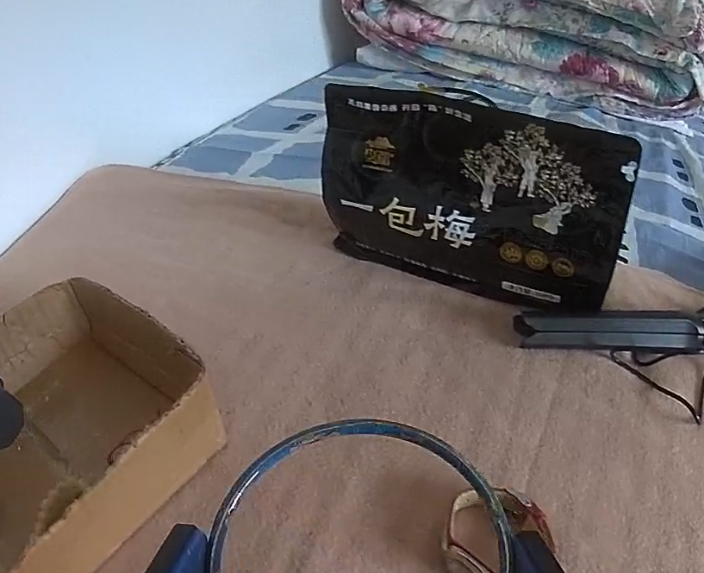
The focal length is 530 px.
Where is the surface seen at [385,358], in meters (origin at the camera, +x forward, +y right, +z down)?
(0.364, 0.023, 0.050)

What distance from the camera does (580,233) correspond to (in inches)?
13.82

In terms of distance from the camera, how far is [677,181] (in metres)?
0.685

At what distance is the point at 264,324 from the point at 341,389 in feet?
0.289

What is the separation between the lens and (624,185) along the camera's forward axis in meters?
0.327

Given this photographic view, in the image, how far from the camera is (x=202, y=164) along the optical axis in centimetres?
67.1

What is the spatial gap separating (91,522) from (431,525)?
0.585 ft

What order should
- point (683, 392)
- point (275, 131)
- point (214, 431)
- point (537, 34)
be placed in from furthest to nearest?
point (537, 34) → point (275, 131) → point (683, 392) → point (214, 431)

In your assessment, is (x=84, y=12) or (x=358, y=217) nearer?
(x=358, y=217)

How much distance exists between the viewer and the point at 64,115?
21.53 inches

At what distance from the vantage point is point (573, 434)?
31.0 centimetres

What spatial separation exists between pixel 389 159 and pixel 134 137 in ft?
1.407

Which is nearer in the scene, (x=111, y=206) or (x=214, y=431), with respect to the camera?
(x=214, y=431)

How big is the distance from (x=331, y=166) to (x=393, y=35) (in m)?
0.705

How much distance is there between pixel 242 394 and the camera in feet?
1.109

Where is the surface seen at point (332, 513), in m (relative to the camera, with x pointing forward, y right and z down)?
(0.268, -0.011, 0.122)

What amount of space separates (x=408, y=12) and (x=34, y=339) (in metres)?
0.910

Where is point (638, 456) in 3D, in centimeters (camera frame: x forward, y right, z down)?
(29.4, 18.7, 10.1)

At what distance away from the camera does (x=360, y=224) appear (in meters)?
0.438

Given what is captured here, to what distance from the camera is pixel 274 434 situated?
313 mm

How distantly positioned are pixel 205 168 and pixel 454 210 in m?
0.389

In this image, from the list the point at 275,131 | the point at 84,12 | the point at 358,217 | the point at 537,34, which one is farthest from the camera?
the point at 537,34

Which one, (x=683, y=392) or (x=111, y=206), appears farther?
(x=111, y=206)
